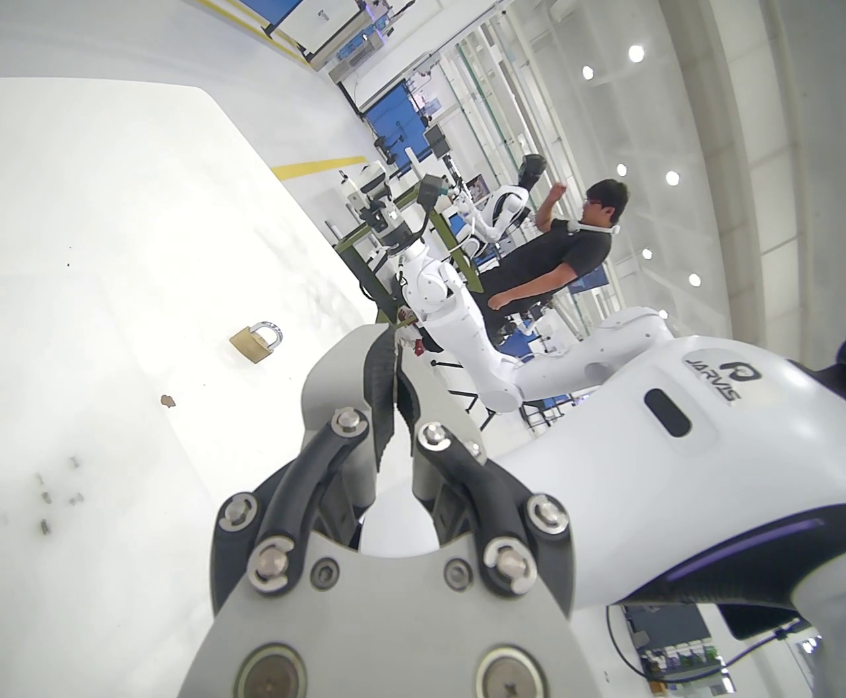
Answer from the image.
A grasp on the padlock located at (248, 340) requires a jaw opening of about 4.4cm.
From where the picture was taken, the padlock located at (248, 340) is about 39.2cm away.
